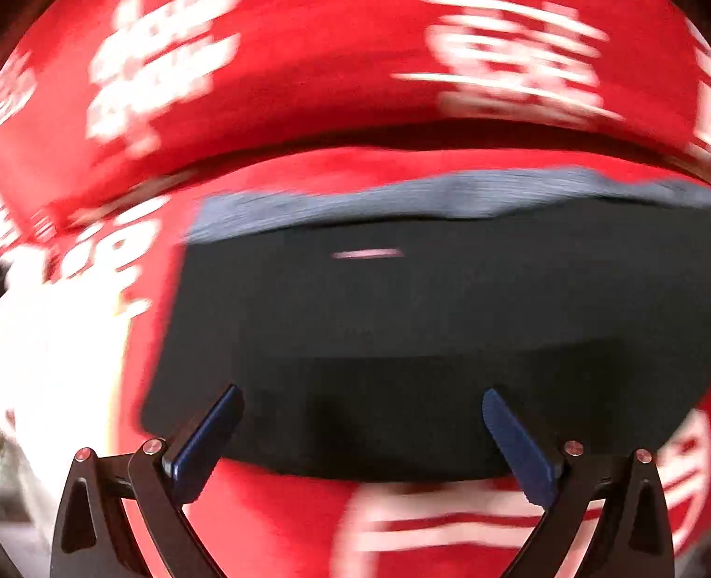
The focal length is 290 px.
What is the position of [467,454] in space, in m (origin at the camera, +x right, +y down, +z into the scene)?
(0.060, 0.089, 0.127)

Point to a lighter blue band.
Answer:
[452, 194]

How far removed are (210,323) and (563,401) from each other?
0.233 meters

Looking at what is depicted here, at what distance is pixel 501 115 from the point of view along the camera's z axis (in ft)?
0.639

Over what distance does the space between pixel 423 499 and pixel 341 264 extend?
5.94 inches

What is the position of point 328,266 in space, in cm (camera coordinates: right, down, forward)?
(-1.7, -1.5, 18.3)

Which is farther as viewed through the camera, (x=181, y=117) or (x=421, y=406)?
(x=181, y=117)

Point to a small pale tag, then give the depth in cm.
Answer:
(367,253), 18.2 cm

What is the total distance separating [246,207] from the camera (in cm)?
20.2

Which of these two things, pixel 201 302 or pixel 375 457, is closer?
pixel 375 457

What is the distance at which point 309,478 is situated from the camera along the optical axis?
0.447 feet

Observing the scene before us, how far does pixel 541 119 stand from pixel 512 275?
16.6 cm

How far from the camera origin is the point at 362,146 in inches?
9.46

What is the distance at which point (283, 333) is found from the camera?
171 millimetres

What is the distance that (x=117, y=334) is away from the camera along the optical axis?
0.209m

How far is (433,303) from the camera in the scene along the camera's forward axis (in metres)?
0.165

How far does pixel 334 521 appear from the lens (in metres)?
0.123

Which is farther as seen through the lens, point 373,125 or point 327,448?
point 373,125

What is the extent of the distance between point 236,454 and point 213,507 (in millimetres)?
49
